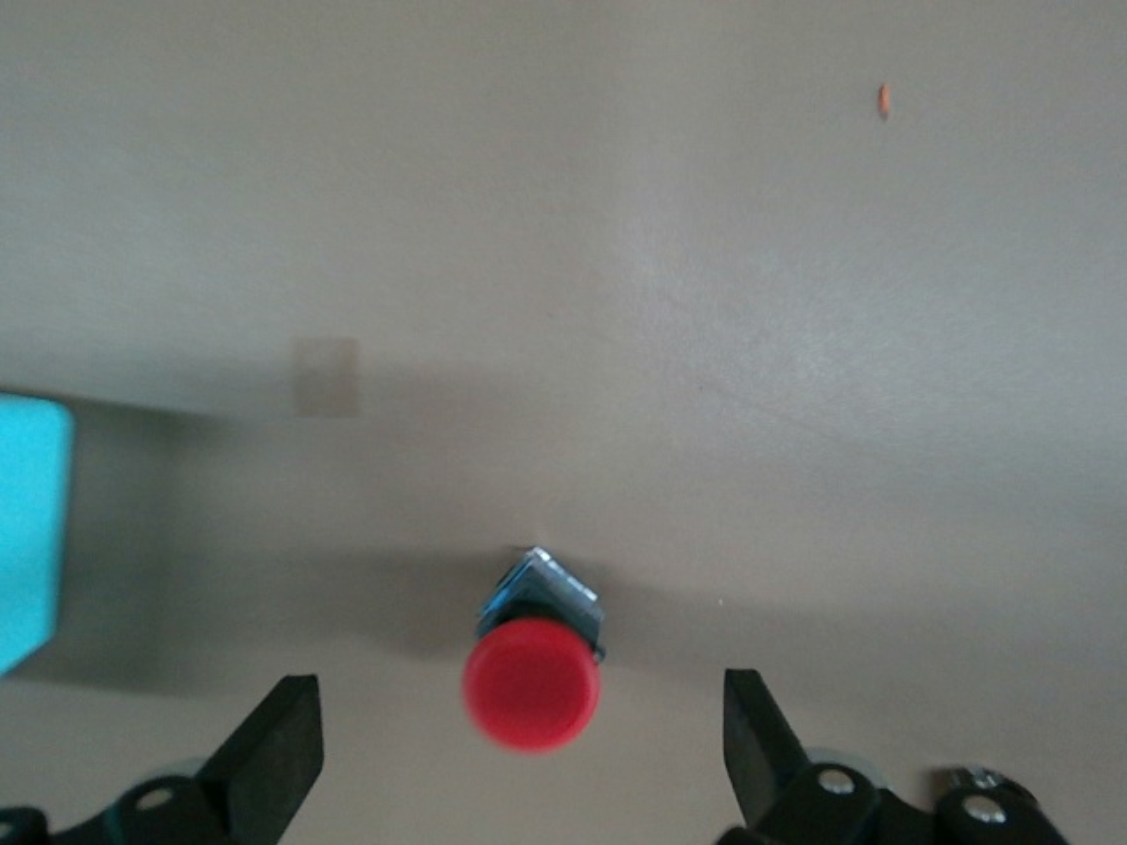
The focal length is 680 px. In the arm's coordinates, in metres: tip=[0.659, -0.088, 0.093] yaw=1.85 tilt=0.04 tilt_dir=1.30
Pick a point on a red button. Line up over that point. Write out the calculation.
Red button: pixel (532, 680)
Going straight down, the gripper lands at: (528, 643)
Error right in the picture ≈ 0.000 m
Error up in the picture ≈ -0.009 m
Picture right, in the arm's axes = (cos(yaw), sin(yaw)) = (cos(1.85), sin(1.85)) = (-0.276, 0.961)
Picture up, in the arm's axes = (-sin(yaw), cos(yaw)) = (-0.961, -0.276)
Move = error right × picture right + error up × picture up = 0.000 × (-0.276, 0.961) + (-0.009) × (-0.961, -0.276) = (0.009, 0.002) m
Goal = tip + move = (0.659, -0.088) + (0.009, 0.002) = (0.668, -0.086) m
Length of the move = √(0.009² + 0.002²) = 0.009 m
Lined up before the move (within 0.02 m)? 0.009 < 0.02, so yes
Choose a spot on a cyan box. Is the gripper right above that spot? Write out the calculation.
Cyan box: pixel (30, 523)
Going straight down, the gripper lands at: (528, 643)
Error right in the picture ≈ -0.171 m
Error up in the picture ≈ 0.026 m
Picture right, in the arm's axes = (cos(yaw), sin(yaw)) = (cos(1.85), sin(1.85)) = (-0.276, 0.961)
Picture up, in the arm's axes = (-sin(yaw), cos(yaw)) = (-0.961, -0.276)
Move = error right × picture right + error up × picture up = -0.171 × (-0.276, 0.961) + 0.026 × (-0.961, -0.276) = (0.022, -0.172) m
Goal = tip + move = (0.659, -0.088) + (0.022, -0.172) = (0.681, -0.260) m
Length of the move = √(0.022² + (-0.172)²) = 0.173 m
Lined up (within 0.02 m)? 0.173 ≥ 0.02, so no
